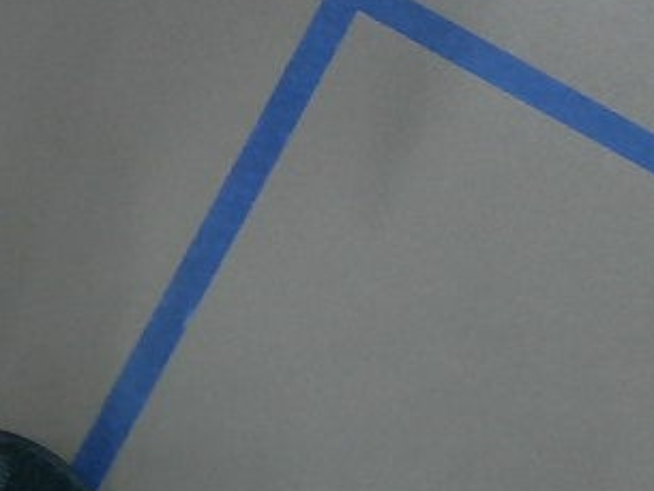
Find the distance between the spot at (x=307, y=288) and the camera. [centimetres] 28
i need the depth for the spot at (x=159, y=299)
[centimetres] 27
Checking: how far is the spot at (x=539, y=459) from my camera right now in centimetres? 29
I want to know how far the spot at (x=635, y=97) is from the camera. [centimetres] 28
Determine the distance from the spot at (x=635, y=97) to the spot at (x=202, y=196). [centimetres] 13
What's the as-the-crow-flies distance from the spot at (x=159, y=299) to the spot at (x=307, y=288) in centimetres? 4
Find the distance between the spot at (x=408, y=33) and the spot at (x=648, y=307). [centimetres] 10
